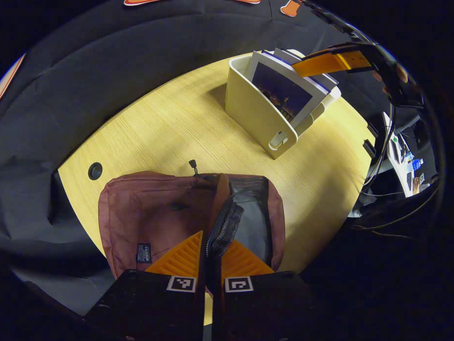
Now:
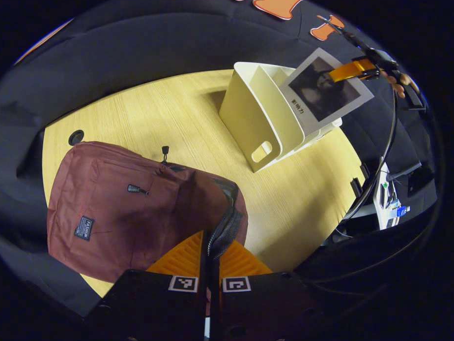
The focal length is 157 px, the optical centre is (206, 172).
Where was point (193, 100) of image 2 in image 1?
[195, 103]
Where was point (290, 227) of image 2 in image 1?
[319, 202]
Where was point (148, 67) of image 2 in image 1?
[138, 82]
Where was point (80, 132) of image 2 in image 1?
[96, 164]
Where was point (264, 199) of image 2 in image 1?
[289, 181]
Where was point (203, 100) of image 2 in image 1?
[204, 100]
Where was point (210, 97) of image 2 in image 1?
[210, 95]
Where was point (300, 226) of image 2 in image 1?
[327, 199]
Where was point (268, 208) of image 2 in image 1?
[295, 190]
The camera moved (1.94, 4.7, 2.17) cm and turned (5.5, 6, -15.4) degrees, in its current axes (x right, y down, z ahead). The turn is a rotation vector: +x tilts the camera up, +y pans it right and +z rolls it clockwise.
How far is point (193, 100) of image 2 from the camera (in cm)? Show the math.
Match in image 1: (195, 103)
Lens distortion: too large to triangulate
Estimated depth ≈ 44.6 cm
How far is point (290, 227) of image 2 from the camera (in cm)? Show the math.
Match in image 1: (319, 202)
Lens distortion: too large to triangulate
Estimated depth ≈ 37.4 cm
